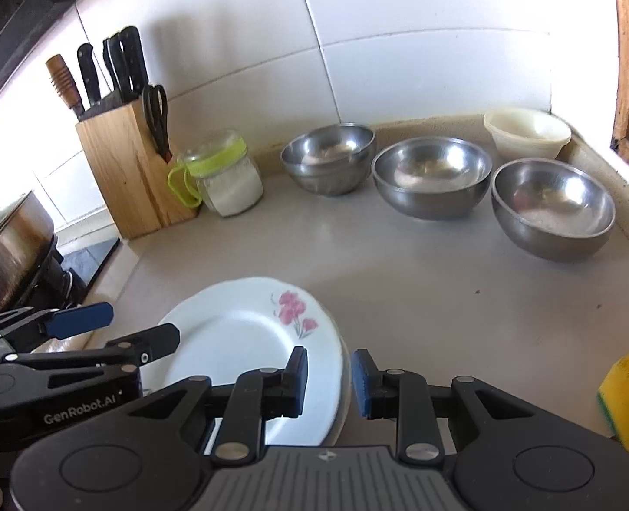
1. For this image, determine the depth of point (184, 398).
2.9 inches.
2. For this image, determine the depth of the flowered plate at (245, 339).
8.9 inches.
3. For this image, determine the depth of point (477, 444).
2.0 inches.
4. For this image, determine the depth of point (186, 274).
14.0 inches.
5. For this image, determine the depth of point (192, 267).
14.3 inches.
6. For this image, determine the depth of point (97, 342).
12.5 inches.
